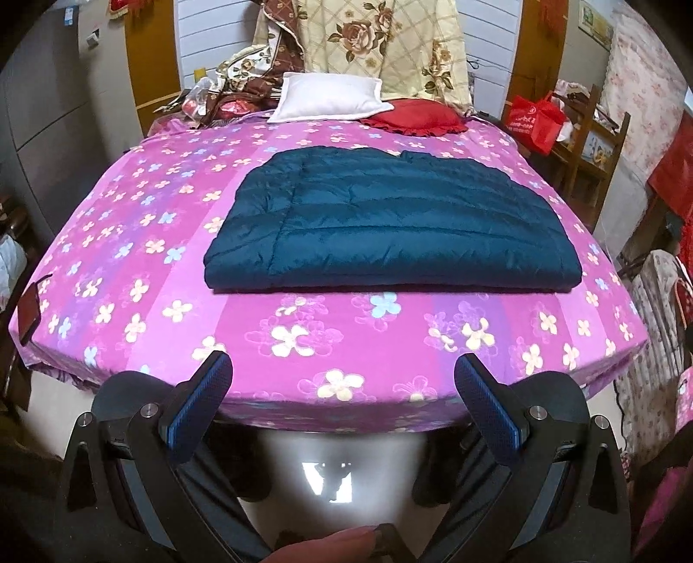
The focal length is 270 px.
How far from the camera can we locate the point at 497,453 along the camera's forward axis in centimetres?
6.2

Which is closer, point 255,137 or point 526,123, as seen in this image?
point 255,137

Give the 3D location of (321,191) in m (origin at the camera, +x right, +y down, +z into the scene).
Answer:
(-0.029, -0.125, 0.344)

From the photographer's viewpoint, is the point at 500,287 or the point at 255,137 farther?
the point at 255,137

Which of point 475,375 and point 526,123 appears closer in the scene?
point 475,375

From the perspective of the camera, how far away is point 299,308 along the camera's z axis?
0.304 metres

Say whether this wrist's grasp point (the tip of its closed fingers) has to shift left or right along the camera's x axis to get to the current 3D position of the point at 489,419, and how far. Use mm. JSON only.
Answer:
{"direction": "right", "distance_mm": 50}

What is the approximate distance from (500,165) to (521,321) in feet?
1.917

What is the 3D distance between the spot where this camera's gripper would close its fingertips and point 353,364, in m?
0.142

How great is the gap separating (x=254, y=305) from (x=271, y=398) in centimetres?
11.5

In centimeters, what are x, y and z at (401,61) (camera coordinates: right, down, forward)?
(27.1, -102.3, 88.2)

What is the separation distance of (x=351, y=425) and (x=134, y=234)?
0.496 meters

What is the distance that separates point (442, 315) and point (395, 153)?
478 mm

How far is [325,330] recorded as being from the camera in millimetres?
287

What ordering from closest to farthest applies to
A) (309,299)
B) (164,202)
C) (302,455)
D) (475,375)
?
(475,375)
(309,299)
(164,202)
(302,455)

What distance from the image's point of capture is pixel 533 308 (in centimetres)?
31.8

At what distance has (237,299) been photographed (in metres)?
0.309

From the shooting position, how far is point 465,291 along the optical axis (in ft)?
1.087

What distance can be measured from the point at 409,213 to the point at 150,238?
426mm

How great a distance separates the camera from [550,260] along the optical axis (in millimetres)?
300

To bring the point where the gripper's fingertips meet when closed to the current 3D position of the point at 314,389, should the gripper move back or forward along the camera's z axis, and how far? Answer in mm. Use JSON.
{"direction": "forward", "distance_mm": 114}

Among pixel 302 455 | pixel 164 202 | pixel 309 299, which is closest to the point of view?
pixel 309 299

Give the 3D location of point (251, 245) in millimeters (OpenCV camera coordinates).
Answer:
(-106, -45, 294)

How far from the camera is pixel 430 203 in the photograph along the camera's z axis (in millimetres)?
319

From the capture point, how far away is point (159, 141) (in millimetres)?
685

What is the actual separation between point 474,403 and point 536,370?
0.878ft

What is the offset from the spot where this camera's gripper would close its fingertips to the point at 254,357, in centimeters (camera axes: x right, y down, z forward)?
(-9.3, 4.2, 13.1)
